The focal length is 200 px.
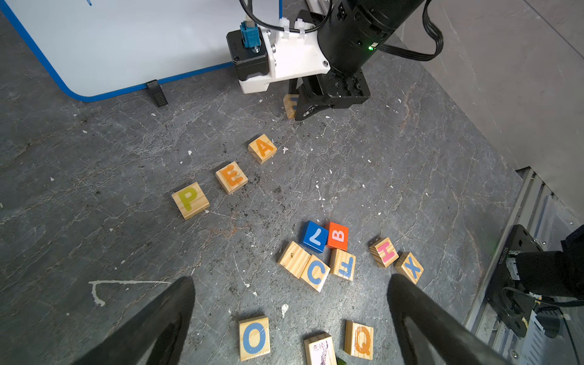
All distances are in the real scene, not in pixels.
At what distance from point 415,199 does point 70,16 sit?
19.67 inches

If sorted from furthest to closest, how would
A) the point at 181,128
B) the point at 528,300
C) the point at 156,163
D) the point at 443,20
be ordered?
1. the point at 443,20
2. the point at 528,300
3. the point at 181,128
4. the point at 156,163

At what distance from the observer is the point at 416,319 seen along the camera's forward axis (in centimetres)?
7.6

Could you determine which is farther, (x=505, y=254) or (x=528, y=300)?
(x=505, y=254)

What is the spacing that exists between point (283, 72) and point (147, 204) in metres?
0.20

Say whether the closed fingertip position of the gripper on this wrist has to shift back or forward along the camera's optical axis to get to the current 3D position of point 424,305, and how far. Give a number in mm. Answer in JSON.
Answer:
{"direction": "back", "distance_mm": 22}

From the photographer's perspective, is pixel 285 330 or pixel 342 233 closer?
pixel 285 330

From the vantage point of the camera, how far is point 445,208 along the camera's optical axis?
1.247ft

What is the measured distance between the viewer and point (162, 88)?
288mm

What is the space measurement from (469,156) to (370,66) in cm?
29.6

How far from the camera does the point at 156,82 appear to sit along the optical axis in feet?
0.84

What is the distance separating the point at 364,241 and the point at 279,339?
16.2cm

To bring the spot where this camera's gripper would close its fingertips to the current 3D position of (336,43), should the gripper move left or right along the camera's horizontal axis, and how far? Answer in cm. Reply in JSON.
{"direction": "right", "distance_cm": 4.2}

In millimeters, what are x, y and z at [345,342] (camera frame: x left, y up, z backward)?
(-63, -185, -239)

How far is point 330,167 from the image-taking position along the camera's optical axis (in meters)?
0.33

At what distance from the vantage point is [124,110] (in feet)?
0.85

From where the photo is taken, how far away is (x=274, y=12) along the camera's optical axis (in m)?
0.32

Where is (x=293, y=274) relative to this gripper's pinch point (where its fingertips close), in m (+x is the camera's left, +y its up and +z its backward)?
(-0.002, -0.060, -0.144)

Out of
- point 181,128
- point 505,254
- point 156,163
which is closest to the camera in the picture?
point 156,163

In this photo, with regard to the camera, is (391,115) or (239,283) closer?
(239,283)

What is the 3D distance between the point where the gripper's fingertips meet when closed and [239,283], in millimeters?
161

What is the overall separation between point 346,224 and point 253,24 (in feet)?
0.84

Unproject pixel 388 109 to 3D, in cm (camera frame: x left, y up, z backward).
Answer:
(-20.7, 12.9, -43.5)

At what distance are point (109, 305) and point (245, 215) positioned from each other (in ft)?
0.48

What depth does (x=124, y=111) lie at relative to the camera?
0.26 m

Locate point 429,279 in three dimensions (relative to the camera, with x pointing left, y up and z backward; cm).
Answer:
(-21.1, -15.1, -31.1)

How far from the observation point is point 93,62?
22.0cm
